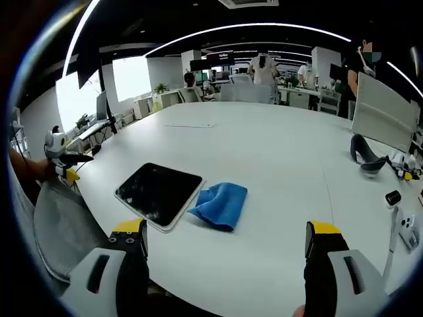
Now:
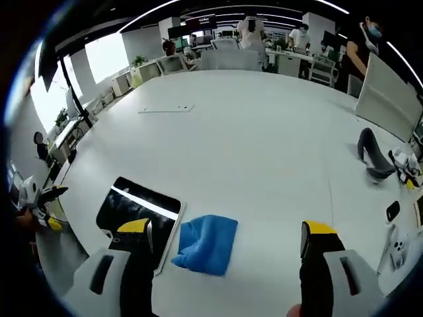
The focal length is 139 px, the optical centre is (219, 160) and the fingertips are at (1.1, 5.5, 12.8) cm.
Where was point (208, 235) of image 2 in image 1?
[223, 195]
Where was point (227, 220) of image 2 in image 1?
[239, 187]
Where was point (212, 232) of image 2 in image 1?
[226, 192]
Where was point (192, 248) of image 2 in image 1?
[208, 203]
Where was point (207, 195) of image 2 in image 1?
[223, 175]
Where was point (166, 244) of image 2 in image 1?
[183, 205]
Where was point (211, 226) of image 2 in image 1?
[226, 189]
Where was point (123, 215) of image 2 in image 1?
[146, 187]
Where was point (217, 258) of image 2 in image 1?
[228, 213]
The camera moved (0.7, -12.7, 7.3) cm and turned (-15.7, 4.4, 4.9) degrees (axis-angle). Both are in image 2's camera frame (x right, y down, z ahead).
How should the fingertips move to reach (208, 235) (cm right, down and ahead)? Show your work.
Same point in image 1: (223, 195)
Lens distortion: too large to triangulate
Depth ≈ 19.6 cm
Right of the camera ≈ -1.7 cm
Down from the camera ≈ 11.8 cm
From the fingertips = (right, down, depth) − fingertips = (-1.7, 11.8, 19.6) − (1.1, 5.5, 12.8) = (-2.8, 6.3, 6.8) cm
Between the fingers? no
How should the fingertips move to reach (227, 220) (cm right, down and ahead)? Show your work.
Same point in image 1: (239, 187)
Lens distortion: small
Corrected for the turn = (239, 187) rotated by (15.7, -4.4, -4.9) degrees = (229, 147)
Parallax in y = 147 − 220 = -73 px
Pixels from centre = 147 − 160 = -13 px
Depth = (focal length × move down − pixels from centre × move ahead) ÷ parallax = (139 × (-12.7) − (-13) × 7.3) ÷ (-73) = (-1765.3 − (-94.9)) ÷ (-73) = -1670.4 ÷ (-73) = 22.9 cm
Right of the camera ≈ 1.4 cm
Down from the camera ≈ 10.6 cm
From the fingertips = (right, down, depth) − fingertips = (1.4, 10.6, 22.9) − (1.1, 5.5, 12.8) = (0.3, 5.1, 10.1) cm
Between the fingers? no
